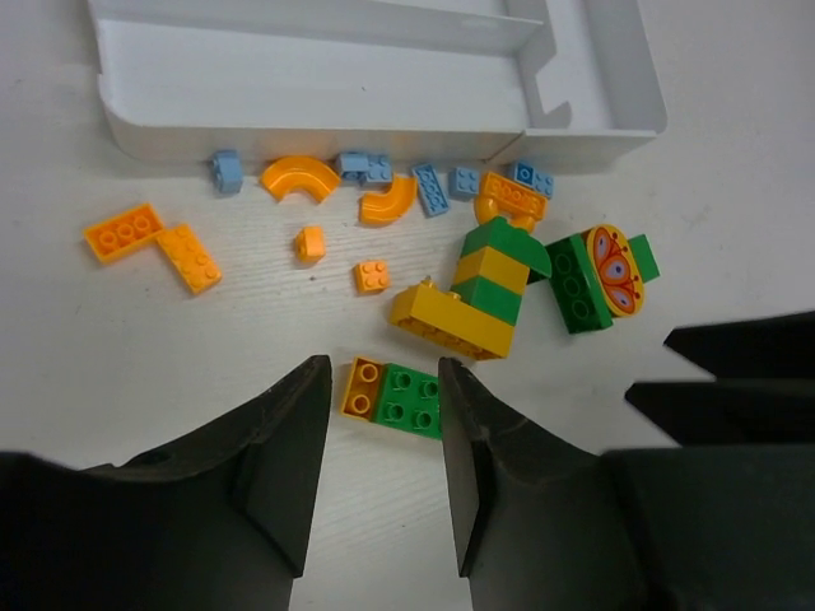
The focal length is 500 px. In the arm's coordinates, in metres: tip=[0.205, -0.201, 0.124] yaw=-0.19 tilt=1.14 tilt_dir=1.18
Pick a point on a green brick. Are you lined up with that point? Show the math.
Green brick: pixel (479, 292)
Where the gripper would land if lowered vertically: (304, 388)
Error right in the picture ≈ 0.089 m
Error up in the picture ≈ 0.053 m
Picture right, in the arm's axes = (cos(yaw), sin(yaw)) = (cos(-0.19), sin(-0.19)) = (0.982, -0.189)
Picture up, in the arm's axes = (-sin(yaw), cos(yaw)) = (0.189, 0.982)
Move = error right × picture right + error up × picture up = 0.089 × (0.982, -0.189) + 0.053 × (0.189, 0.982) = (0.097, 0.035) m
Target = tip + move = (0.205, -0.201) + (0.097, 0.035) = (0.302, -0.166) m
Distance to move = √(0.097² + 0.035²) = 0.103 m
Lined up (within 0.02 m)? 0.103 ≥ 0.02, so no
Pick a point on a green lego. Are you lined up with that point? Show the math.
Green lego: pixel (578, 293)
Where the gripper would land if lowered vertically: (304, 388)
Error right in the picture ≈ 0.171 m
Error up in the picture ≈ 0.063 m
Picture right, in the arm's axes = (cos(yaw), sin(yaw)) = (cos(-0.19), sin(-0.19)) = (0.982, -0.189)
Picture up, in the arm's axes = (-sin(yaw), cos(yaw)) = (0.189, 0.982)
Move = error right × picture right + error up × picture up = 0.171 × (0.982, -0.189) + 0.063 × (0.189, 0.982) = (0.180, 0.030) m
Target = tip + move = (0.205, -0.201) + (0.180, 0.030) = (0.385, -0.171) m
Distance to move = √(0.180² + 0.030²) = 0.182 m
Lined up (within 0.02 m)? 0.182 ≥ 0.02, so no
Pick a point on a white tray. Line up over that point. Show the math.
White tray: pixel (548, 82)
Where the gripper would land if lowered vertically: (304, 388)
Error right in the picture ≈ 0.162 m
Error up in the picture ≈ 0.218 m
Picture right, in the arm's axes = (cos(yaw), sin(yaw)) = (cos(-0.19), sin(-0.19)) = (0.982, -0.189)
Picture up, in the arm's axes = (-sin(yaw), cos(yaw)) = (0.189, 0.982)
Move = error right × picture right + error up × picture up = 0.162 × (0.982, -0.189) + 0.218 × (0.189, 0.982) = (0.200, 0.183) m
Target = tip + move = (0.205, -0.201) + (0.200, 0.183) = (0.405, -0.018) m
Distance to move = √(0.200² + 0.183²) = 0.271 m
Already lined up (within 0.02 m)? 0.271 ≥ 0.02, so no
